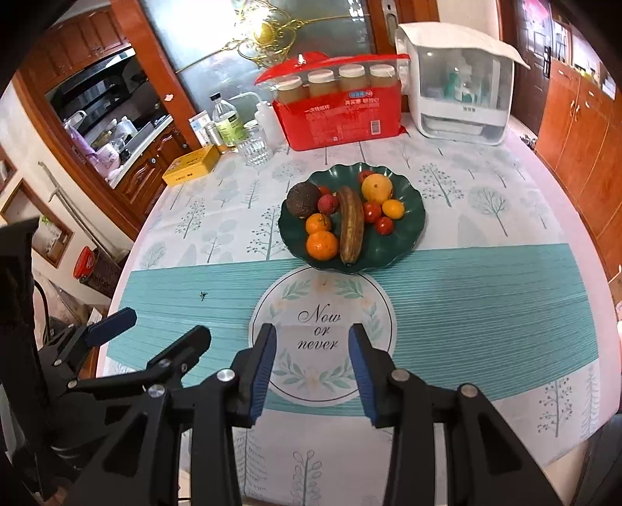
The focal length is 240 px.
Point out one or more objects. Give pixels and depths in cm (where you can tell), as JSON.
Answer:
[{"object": "dark green scalloped plate", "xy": [408, 230], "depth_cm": 33.7}, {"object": "white dispenser box", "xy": [459, 86]}, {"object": "dark avocado", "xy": [302, 199], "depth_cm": 36.5}, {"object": "yellow citrus", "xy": [376, 188], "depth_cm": 35.7}, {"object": "brown banana", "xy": [352, 228], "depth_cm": 32.6}, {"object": "yellow tin", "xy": [193, 166], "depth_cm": 58.8}]

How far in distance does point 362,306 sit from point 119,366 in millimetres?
508

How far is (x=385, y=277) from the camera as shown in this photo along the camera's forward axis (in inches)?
12.90

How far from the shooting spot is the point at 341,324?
0.308m

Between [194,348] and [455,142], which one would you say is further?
[455,142]

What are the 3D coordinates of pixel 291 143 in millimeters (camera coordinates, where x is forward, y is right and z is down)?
(534, -50, -309)

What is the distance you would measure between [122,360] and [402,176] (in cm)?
67.3

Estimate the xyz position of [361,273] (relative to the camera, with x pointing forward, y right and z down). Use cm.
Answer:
(34.1, 7.2, 0.8)

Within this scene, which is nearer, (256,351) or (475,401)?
(475,401)

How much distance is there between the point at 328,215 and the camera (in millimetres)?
374

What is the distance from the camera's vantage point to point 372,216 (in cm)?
35.4

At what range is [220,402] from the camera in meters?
0.063

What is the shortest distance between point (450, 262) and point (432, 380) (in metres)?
0.173

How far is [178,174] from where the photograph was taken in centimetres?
61.4

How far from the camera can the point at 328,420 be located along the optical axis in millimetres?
247

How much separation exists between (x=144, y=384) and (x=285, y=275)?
0.292 metres

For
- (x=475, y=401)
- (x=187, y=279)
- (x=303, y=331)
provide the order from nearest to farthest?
(x=475, y=401)
(x=303, y=331)
(x=187, y=279)

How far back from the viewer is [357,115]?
1.472 ft
